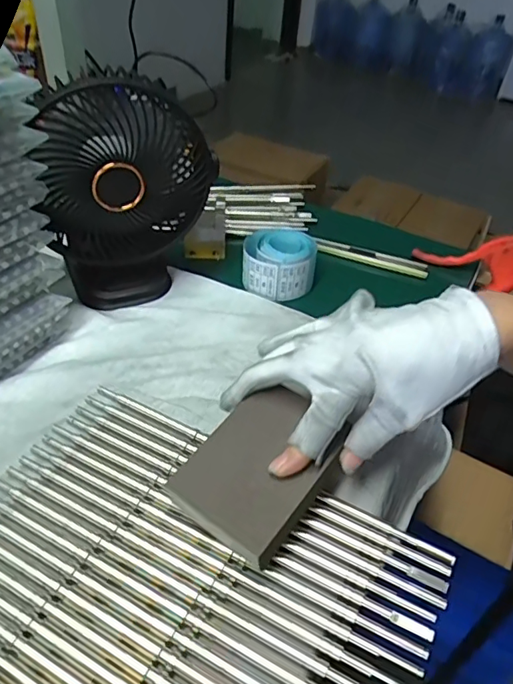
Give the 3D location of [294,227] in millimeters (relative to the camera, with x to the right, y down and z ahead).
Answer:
(43, -130, 588)

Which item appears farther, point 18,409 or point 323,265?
point 323,265

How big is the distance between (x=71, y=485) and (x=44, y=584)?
0.202 feet

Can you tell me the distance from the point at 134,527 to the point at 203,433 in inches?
3.12

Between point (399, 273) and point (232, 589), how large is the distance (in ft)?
1.175

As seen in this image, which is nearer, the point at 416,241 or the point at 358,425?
the point at 358,425

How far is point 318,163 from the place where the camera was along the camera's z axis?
1.479 metres

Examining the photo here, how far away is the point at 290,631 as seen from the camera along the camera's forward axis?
267 millimetres

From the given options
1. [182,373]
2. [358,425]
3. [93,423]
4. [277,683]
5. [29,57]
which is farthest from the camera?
[29,57]

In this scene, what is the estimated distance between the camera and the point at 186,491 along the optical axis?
0.322 meters

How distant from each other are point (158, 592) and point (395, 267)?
0.382m

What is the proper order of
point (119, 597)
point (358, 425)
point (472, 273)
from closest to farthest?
point (119, 597)
point (358, 425)
point (472, 273)

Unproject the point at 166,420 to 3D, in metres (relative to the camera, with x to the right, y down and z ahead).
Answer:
(-0.064, 0.056, 0.371)

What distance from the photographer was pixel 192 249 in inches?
21.00

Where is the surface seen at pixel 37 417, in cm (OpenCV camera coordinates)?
(-15.8, 5.4, 37.5)

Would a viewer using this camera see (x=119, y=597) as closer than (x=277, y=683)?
No

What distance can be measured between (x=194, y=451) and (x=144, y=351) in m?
0.116

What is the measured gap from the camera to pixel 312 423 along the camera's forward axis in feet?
0.956

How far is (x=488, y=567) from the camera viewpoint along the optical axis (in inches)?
20.59

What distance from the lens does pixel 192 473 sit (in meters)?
0.331

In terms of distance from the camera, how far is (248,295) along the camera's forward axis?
0.484m

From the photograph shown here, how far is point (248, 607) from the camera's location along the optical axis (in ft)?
0.904

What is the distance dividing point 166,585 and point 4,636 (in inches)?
3.22
